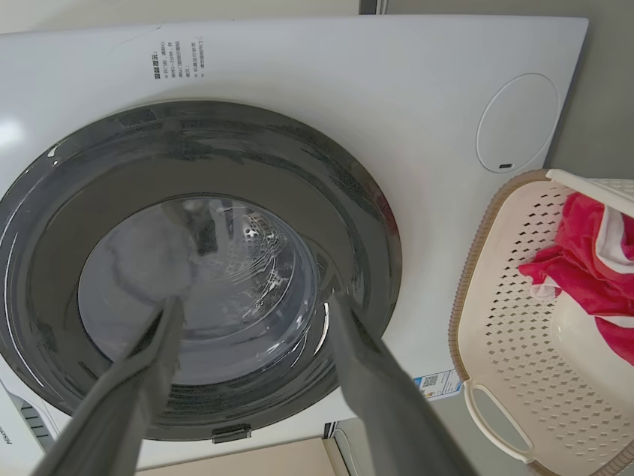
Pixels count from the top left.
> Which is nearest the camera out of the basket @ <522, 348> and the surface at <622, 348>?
That's the surface at <622, 348>.
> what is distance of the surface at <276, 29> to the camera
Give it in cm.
Depth: 37.1 cm.
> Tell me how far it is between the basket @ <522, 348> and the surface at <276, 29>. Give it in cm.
Roughly 51.8 cm.
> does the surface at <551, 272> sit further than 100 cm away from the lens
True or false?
false
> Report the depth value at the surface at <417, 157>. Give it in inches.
I'd estimate 19.0 in.
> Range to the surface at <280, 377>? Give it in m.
About 0.564 m from the camera.
